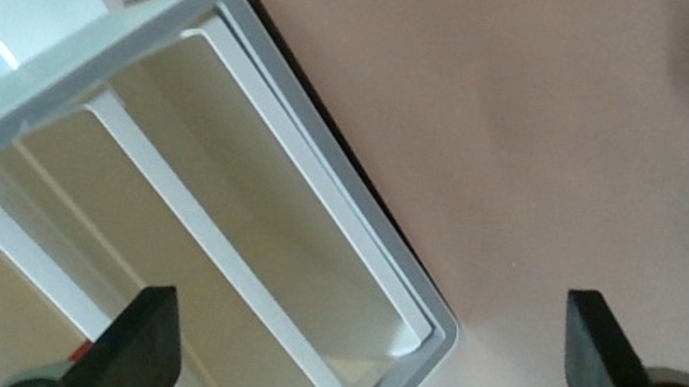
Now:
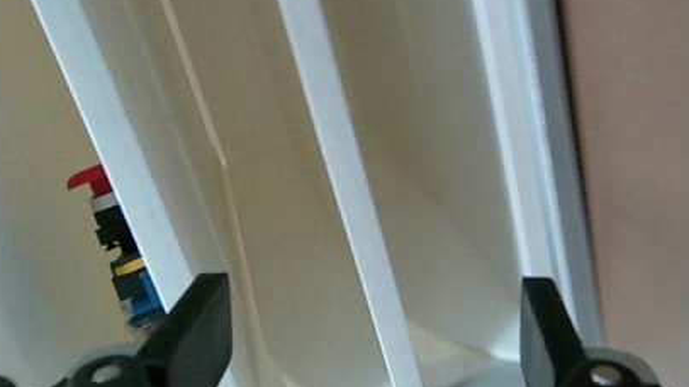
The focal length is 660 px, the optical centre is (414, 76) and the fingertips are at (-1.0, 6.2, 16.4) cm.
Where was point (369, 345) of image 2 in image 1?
out of view
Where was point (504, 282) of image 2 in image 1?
[386, 305]
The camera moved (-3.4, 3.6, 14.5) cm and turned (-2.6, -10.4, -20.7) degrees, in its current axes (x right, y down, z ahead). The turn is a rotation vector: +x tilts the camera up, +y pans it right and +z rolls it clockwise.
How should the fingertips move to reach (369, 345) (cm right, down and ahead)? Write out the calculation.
In image 1: out of view, so can't triangulate
Depth ≈ 31.1 cm
Right of the camera = (x - centre x) * depth / focal length = (369 - 414) * 31.1 / 660 = -2.1 cm
Down from the camera = (y - centre y) * depth / focal length = (345 - 76) * 31.1 / 660 = 12.7 cm
Offset = (right, down, depth) - fingertips = (-2.1, 12.7, 31.1) - (-1.0, 6.2, 16.4) = (-1.1, 6.5, 14.7) cm
If I closed now, would that point be between the fingertips? no
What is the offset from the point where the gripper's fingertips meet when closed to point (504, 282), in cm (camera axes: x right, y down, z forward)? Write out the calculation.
In image 1: (386, 305)
Lens distortion: small
Without the rotation = (386, 305) rotated by (2.6, 10.4, 20.7) degrees = (430, 269)
Disparity in x = 430 - 504 = -74 px
Pixels from centre = 430 - 414 = 16 px
Depth = (focal length * move right - pixels from centre * move ahead) / disparity = (660 * (-3.4) - 16 * 14.5) / (-74) = (-2244 - 232) / (-74) = -2476 / (-74) = 33.5 cm
Right of the camera = (x - centre x) * depth / focal length = (504 - 414) * 33.5 / 660 = 4.6 cm
Down from the camera = (y - centre y) * depth / focal length = (282 - 76) * 33.5 / 660 = 10.5 cm
Offset = (right, down, depth) - fingertips = (4.6, 10.5, 33.5) - (-1.0, 6.2, 16.4) = (5.6, 4.3, 17.1) cm
If I closed now, would that point be between the fingertips? no
